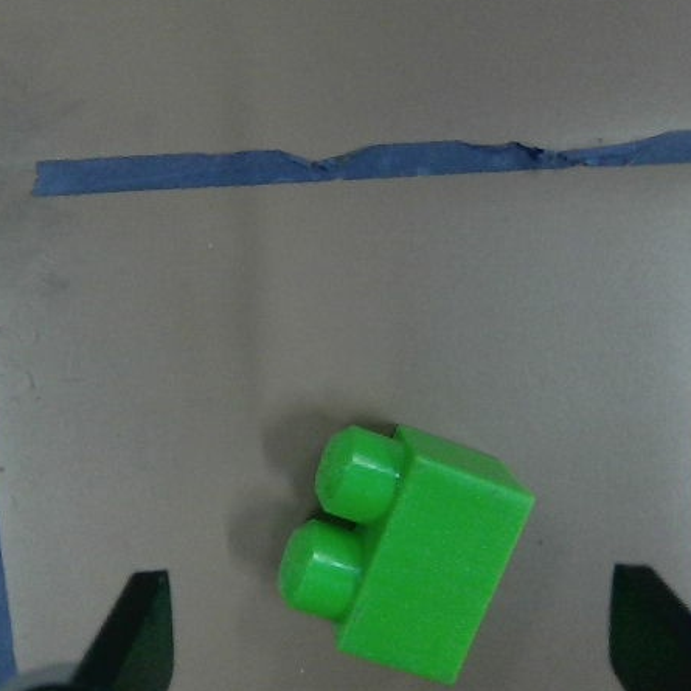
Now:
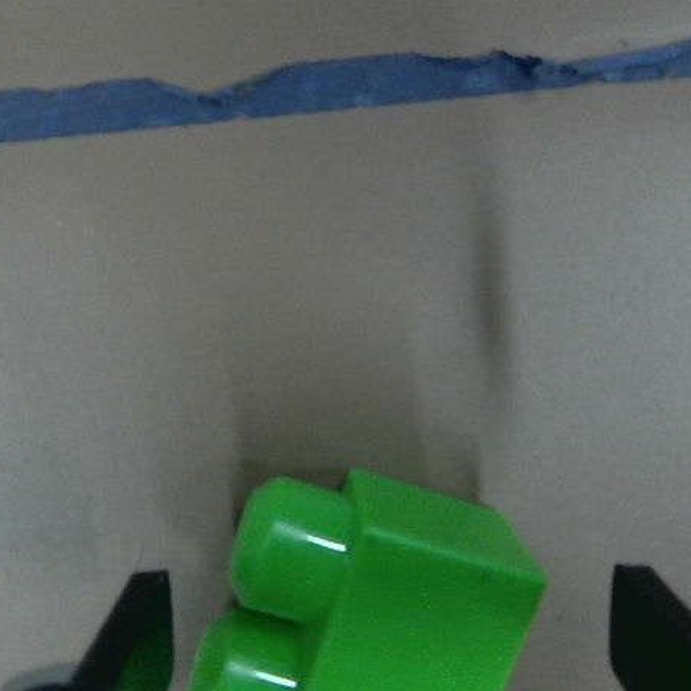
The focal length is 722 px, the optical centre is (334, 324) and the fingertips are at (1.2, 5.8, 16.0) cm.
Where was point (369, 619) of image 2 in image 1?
[414, 523]
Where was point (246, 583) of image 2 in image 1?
[329, 495]
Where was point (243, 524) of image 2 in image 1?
[326, 455]
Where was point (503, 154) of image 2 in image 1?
[515, 211]
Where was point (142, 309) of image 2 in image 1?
[261, 306]
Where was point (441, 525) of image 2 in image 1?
[466, 464]
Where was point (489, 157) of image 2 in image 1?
[505, 213]
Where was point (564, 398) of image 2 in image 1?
[550, 381]
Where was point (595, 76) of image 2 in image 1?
[579, 162]
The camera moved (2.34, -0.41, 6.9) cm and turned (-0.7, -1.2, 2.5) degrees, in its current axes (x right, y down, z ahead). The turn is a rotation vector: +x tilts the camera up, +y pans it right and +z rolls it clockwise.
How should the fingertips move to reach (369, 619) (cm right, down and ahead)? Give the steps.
Match in image 1: (414, 523)
Lens distortion: small
Corrected for the turn = (414, 523) rotated by (0.7, 1.2, -2.5) degrees = (437, 510)
Disparity in y = 510 - 619 = -109 px
Pixels from centre = 510 - 324 = 186 px
Depth = (focal length * move down - pixels from centre * move ahead) / disparity = (722 * (-0.41) - 186 * 6.9) / (-109) = (-296.02 - 1283.4) / (-109) = -1579.42 / (-109) = 14.5 cm
Right of the camera = (x - centre x) * depth / focal length = (369 - 334) * 14.5 / 722 = 0.7 cm
Down from the camera = (y - centre y) * depth / focal length = (619 - 324) * 14.5 / 722 = 5.9 cm
From the fingertips = (right, down, depth) - fingertips = (0.7, 5.9, 14.5) - (1.2, 5.8, 16.0) = (-0.5, 0.1, -1.5) cm
Between the fingers? yes
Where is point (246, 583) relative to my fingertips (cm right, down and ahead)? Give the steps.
Match in image 1: (329, 495)
Lens distortion: small
Corrected for the turn = (329, 495) rotated by (0.7, 1.2, -2.5) degrees = (351, 485)
Disparity in x = 351 - 246 = 105 px
Pixels from centre = 351 - 334 = 17 px
Depth = (focal length * move right - pixels from centre * move ahead) / disparity = (722 * 2.34 - 17 * 6.9) / 105 = (1689.48 - 117.3) / 105 = 1572.18 / 105 = 15.0 cm
Right of the camera = (x - centre x) * depth / focal length = (246 - 334) * 15.0 / 722 = -1.8 cm
Down from the camera = (y - centre y) * depth / focal length = (583 - 324) * 15.0 / 722 = 5.4 cm
From the fingertips = (right, down, depth) - fingertips = (-1.8, 5.4, 15.0) - (1.2, 5.8, 16.0) = (-3.0, -0.4, -1.0) cm
Between the fingers? maybe
